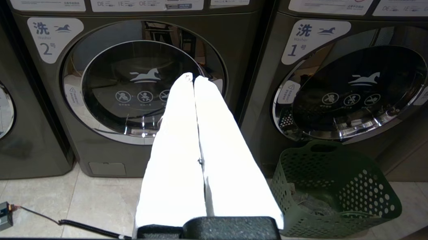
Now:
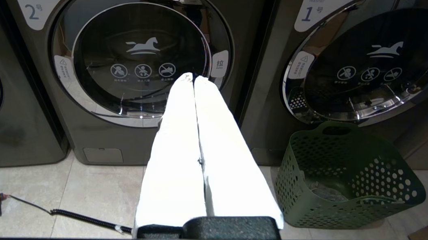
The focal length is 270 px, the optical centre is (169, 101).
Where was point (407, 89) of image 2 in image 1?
[386, 111]
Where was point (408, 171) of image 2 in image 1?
[387, 186]
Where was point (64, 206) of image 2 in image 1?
[71, 217]
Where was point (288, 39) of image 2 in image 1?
[276, 70]
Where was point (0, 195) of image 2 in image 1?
[11, 206]
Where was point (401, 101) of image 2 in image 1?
[379, 123]
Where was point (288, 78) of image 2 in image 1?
[277, 103]
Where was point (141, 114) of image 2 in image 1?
[143, 132]
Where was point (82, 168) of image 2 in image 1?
[87, 180]
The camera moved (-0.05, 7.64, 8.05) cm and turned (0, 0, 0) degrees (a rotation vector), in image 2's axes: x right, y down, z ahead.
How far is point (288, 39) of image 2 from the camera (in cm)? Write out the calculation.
Same point in image 1: (276, 70)
Lens distortion: small
Without the rotation = (276, 70) rotated by (0, 0, 0) degrees = (276, 70)
Disparity in y = 70 - 39 = 31 px
Pixels from centre = 70 - 101 = -31 px
Depth = (focal length × move down - pixels from centre × move ahead) / disparity = (270 × 7.64 - (-31) × 8.05) / 31 = (2062.8 - (-249.55)) / 31 = 2312.35 / 31 = 74.6 cm
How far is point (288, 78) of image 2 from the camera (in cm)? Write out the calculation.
Same point in image 1: (277, 103)
Lens distortion: small
Without the rotation = (277, 103) rotated by (0, 0, 0) degrees = (277, 103)
Disparity in y = 103 - 78 = 25 px
Pixels from centre = 103 - 101 = 2 px
Depth = (focal length × move down - pixels from centre × move ahead) / disparity = (270 × 7.64 - 2 × 8.05) / 25 = (2062.8 - 16.1) / 25 = 2046.7 / 25 = 81.9 cm
